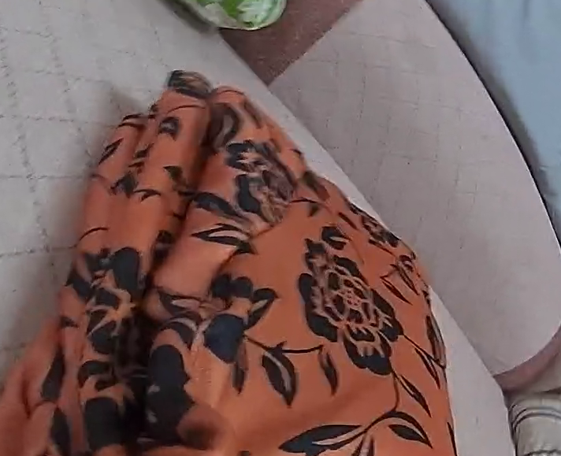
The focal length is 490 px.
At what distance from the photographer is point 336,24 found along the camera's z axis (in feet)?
1.73

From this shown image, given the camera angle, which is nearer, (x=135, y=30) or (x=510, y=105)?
(x=135, y=30)

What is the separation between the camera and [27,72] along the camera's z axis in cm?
22.8

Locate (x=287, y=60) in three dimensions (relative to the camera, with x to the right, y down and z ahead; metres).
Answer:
(0.016, -0.192, 0.540)

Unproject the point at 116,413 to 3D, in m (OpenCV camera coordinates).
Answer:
(-0.042, 0.048, 0.115)

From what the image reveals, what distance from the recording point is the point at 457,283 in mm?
707

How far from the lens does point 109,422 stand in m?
0.11

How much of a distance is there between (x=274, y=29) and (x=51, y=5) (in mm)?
293

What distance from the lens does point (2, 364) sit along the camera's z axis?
14.2cm

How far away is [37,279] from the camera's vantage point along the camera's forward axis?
17.2 cm

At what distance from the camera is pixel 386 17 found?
543 mm

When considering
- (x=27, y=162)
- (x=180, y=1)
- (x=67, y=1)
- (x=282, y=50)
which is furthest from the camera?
(x=282, y=50)

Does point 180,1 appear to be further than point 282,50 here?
No

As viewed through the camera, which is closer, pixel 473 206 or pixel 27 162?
pixel 27 162

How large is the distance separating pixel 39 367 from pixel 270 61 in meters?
0.47

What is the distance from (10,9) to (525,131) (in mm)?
707

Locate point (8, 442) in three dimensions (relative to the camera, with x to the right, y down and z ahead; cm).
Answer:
(-8.2, 6.4, 12.1)

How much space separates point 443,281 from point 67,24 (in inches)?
23.71

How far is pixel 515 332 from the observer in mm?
767

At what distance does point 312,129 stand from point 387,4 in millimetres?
187

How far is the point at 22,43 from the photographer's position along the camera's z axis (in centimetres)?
23.6

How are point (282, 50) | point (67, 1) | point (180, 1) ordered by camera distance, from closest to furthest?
point (67, 1)
point (180, 1)
point (282, 50)

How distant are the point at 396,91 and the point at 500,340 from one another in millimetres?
457
